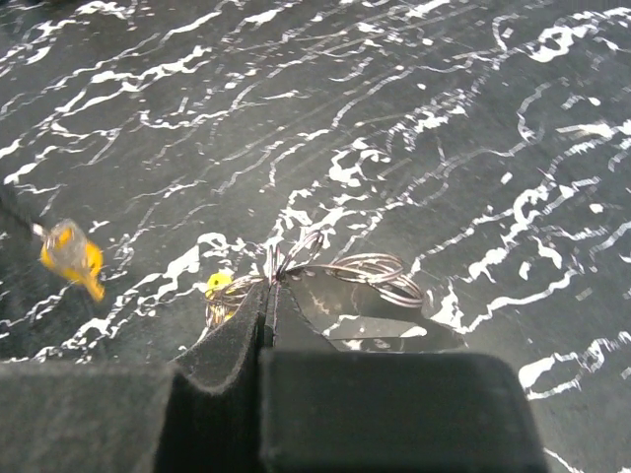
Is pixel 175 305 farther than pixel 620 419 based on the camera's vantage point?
Yes

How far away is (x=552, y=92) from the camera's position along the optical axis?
0.337 m

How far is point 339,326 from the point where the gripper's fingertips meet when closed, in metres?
0.142

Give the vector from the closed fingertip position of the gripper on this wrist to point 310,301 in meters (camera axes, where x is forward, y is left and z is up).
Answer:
(0.142, -0.012, -0.025)

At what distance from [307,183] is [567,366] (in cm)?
20.6

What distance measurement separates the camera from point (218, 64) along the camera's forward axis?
38.6 cm

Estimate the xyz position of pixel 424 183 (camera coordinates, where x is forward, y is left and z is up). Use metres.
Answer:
(0.316, -0.079, 0.038)

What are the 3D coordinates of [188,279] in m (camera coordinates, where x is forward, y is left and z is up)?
(0.304, 0.092, -0.031)

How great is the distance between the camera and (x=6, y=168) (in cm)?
36.5

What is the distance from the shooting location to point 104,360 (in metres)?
0.287

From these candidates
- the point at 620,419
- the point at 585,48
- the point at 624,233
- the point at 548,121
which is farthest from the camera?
the point at 585,48

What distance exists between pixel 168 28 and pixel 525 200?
359 millimetres

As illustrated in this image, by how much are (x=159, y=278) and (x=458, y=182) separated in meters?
0.229

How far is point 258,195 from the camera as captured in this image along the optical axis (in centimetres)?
32.6

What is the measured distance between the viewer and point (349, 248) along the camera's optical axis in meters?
0.302

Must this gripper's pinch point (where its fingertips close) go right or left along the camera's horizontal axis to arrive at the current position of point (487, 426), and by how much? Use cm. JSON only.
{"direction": "right", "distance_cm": 2.8}

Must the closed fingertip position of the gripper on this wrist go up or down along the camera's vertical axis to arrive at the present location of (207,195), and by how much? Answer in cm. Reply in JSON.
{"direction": "up", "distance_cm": 5.1}

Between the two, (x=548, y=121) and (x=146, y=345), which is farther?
(x=548, y=121)

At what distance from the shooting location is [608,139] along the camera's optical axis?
316mm

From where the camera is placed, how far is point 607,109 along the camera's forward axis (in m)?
0.325

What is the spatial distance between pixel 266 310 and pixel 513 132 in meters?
0.283

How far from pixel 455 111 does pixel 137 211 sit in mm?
262

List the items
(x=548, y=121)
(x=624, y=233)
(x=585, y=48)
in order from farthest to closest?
(x=585, y=48)
(x=548, y=121)
(x=624, y=233)

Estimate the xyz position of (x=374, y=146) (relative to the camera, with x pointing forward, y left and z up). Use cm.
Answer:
(33.3, -4.5, 6.9)

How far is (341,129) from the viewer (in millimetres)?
343

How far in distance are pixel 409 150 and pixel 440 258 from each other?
89mm

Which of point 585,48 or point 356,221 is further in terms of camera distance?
point 585,48
